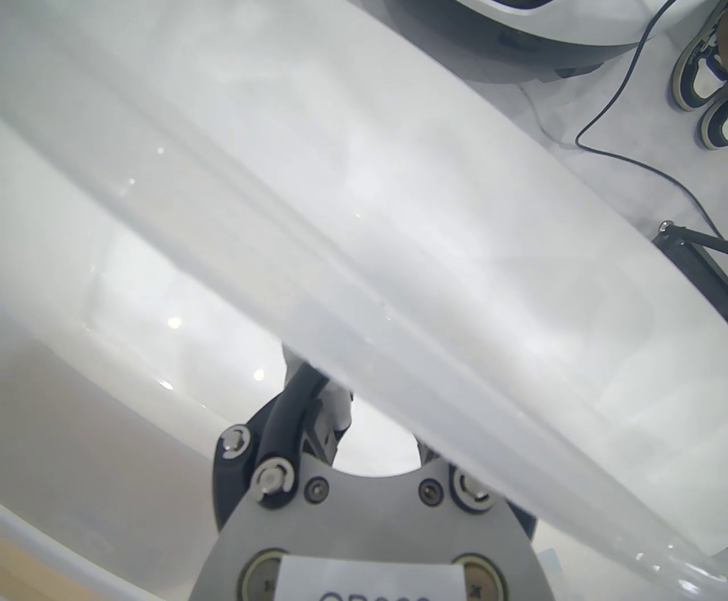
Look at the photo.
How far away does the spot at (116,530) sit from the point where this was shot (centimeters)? About 12.9 cm.
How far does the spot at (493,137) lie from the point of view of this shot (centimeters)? About 9.4 cm.
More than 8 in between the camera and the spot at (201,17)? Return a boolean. False
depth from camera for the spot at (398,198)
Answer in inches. About 4.4 in.
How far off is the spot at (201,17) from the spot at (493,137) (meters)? About 0.113 m.
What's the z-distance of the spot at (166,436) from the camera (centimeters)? About 17.9 cm.
